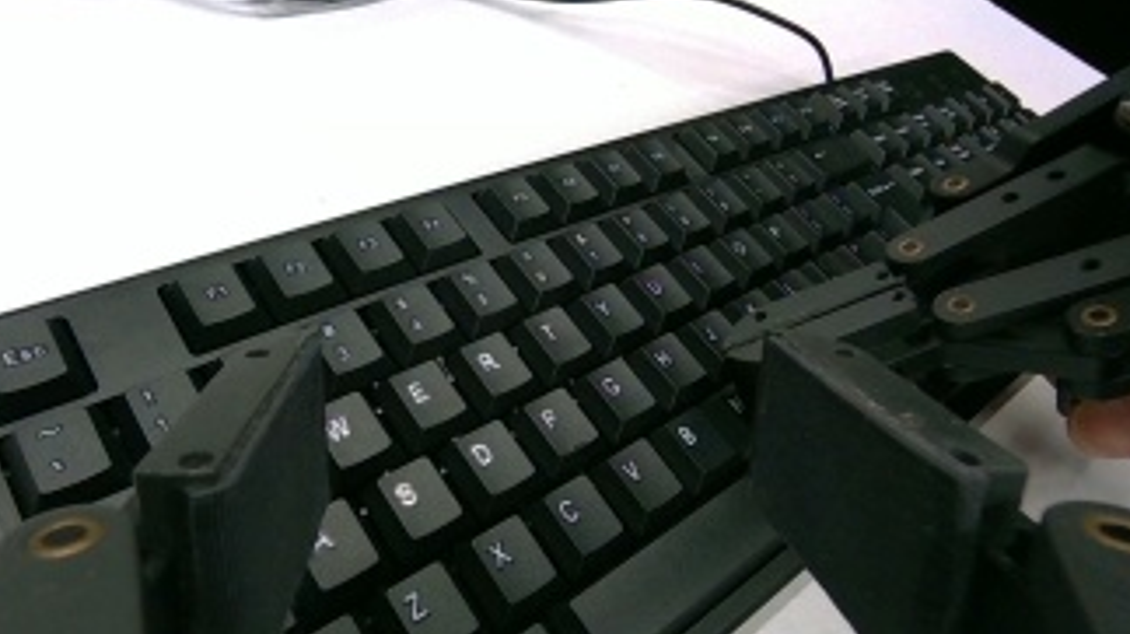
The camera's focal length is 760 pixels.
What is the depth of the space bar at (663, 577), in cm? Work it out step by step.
Physical size ≈ 1.6 cm
Opposite edges: (644, 550), (694, 618)
Size in the image = √((694 - 644)² + (618 - 550)²) = 84 px
Depth = focal length × physical size / size in the image = 760 × 1.6 / 84 = 14.5 cm
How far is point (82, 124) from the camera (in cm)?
21.2
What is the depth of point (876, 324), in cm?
17.2
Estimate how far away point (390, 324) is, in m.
0.171
